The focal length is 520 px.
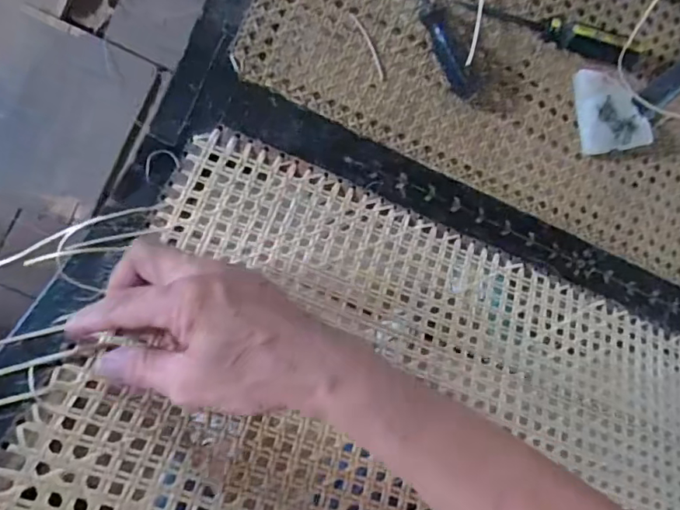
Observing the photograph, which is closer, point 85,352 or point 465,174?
point 85,352

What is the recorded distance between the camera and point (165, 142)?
0.406m

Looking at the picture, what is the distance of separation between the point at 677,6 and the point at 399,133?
28.6 centimetres

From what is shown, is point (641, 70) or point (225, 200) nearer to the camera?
point (225, 200)

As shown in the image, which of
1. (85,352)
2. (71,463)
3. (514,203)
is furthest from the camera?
(514,203)

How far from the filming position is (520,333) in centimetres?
42.1

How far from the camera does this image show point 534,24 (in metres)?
0.436

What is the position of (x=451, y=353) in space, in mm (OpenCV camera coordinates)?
(87, 76, 396)

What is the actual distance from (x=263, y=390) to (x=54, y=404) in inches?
4.92

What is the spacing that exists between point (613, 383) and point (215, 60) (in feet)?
1.369

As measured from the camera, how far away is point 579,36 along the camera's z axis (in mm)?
427

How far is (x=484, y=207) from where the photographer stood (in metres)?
0.441

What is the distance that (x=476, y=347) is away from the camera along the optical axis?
1.325 ft

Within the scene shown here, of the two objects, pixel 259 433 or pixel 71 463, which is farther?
pixel 259 433

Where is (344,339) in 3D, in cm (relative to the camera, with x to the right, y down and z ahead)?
(0.3, 4.9, 30.1)

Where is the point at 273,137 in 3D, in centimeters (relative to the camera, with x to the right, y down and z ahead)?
(-5.2, -9.4, 41.9)

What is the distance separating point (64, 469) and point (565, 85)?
18.17 inches

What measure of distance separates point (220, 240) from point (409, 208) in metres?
0.156

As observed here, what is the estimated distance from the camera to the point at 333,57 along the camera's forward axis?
42.0 cm

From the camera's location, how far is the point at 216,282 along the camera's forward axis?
28.9 cm

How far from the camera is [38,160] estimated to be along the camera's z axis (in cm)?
111.9

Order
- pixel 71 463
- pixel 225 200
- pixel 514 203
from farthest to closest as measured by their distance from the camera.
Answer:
pixel 514 203
pixel 225 200
pixel 71 463

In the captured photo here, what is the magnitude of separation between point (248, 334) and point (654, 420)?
0.361 meters
